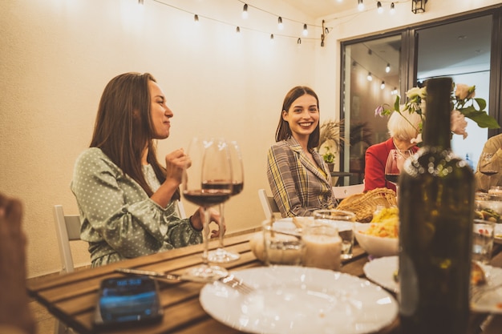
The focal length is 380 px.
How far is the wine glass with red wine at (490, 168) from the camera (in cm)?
214.5
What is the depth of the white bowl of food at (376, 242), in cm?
91.3
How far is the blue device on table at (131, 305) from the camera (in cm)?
58.7
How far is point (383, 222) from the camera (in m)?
0.951
